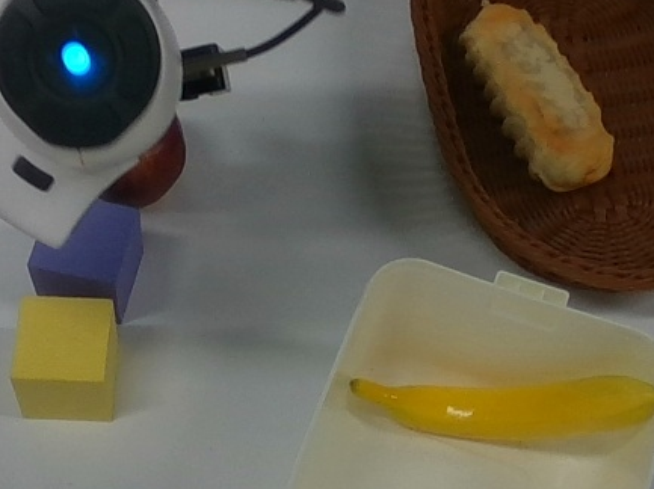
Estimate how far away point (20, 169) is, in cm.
68.9
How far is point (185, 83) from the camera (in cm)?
83.8
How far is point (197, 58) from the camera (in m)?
0.79
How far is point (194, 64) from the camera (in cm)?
78.6
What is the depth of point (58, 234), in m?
0.70
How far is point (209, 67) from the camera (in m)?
0.79
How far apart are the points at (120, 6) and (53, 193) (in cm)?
17.2
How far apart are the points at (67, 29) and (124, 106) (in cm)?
3.8
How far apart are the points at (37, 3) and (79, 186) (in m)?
0.16
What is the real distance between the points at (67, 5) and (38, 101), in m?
0.04
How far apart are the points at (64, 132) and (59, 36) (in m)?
0.04
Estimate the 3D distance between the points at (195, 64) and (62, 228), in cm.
15.0
